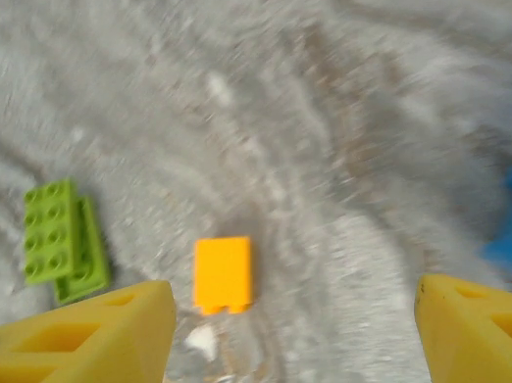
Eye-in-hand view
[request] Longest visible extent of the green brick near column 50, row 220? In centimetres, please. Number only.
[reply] 6.3
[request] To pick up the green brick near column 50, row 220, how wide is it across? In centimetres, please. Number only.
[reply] 3.5
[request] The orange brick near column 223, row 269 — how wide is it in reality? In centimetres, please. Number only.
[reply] 3.4
